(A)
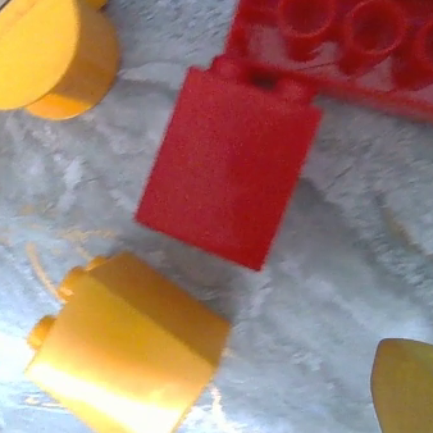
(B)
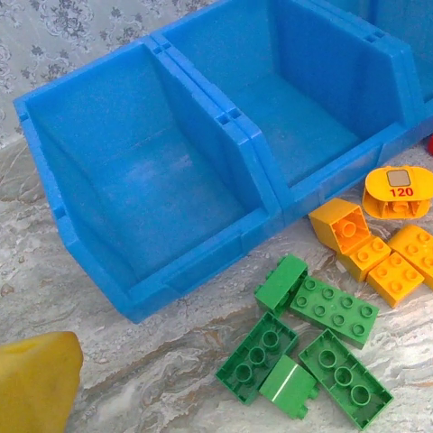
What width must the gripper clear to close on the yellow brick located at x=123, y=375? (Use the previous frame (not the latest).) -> Something like 3.9 centimetres.
